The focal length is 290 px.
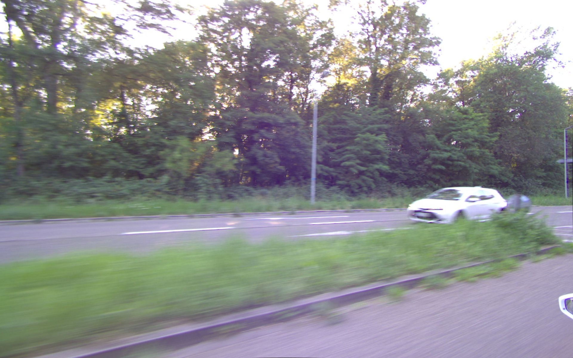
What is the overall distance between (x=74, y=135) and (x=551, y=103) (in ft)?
144

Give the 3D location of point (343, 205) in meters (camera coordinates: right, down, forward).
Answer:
(3.02, 1.33, 16.35)

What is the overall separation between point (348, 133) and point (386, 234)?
23.8 m

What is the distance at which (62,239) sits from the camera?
7.02m

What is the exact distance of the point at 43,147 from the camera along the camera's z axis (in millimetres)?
15105

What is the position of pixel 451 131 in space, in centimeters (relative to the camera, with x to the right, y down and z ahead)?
(1545, -456, 2779)

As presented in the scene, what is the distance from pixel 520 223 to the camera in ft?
23.8

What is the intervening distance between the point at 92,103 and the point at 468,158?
3410 cm

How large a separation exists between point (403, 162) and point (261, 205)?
773 inches

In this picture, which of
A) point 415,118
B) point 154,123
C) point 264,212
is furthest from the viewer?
point 415,118

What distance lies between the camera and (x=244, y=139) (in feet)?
72.7

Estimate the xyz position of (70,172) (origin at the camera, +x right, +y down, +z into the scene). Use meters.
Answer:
(-12.47, -0.45, 16.79)

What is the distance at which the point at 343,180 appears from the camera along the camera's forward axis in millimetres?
23751

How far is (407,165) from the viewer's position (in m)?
29.1

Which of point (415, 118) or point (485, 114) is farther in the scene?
point (485, 114)

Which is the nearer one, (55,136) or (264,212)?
(264,212)

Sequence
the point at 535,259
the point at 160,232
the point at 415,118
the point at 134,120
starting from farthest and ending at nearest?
1. the point at 415,118
2. the point at 134,120
3. the point at 160,232
4. the point at 535,259

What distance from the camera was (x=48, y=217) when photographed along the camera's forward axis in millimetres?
10247

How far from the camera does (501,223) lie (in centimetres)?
728

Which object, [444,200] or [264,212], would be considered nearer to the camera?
[444,200]

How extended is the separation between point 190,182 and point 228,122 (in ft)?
14.7

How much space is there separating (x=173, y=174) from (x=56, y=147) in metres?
6.32

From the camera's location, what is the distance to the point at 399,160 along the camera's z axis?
29100 millimetres
